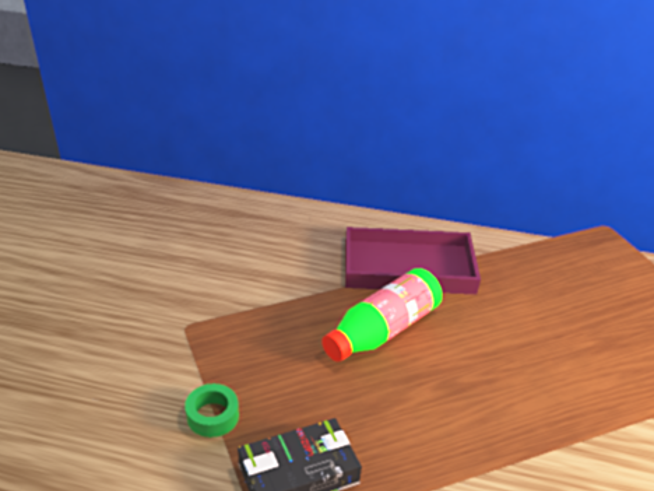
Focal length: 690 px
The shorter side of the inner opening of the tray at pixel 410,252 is 0.08 m.
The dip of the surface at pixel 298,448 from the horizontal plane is 0 deg.
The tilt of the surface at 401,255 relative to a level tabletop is 0 deg.
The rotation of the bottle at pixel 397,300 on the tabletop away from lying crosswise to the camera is 44 deg.
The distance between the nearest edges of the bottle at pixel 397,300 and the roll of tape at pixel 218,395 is 0.11 m.
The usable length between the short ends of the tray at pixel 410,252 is 0.14 m.
